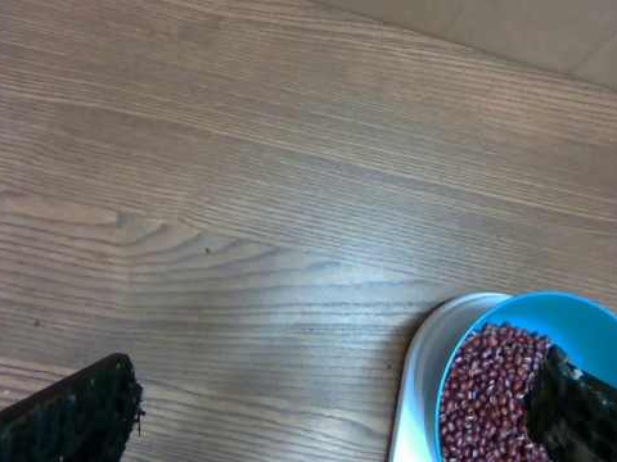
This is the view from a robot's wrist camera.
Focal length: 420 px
how far do the fingers have to go forward to get to the blue bowl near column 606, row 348
In centimetres, please. Round it. Just the number.
16

How far does the blue bowl sit to either side of the jaws (centimetres)? Round it.
right by 19

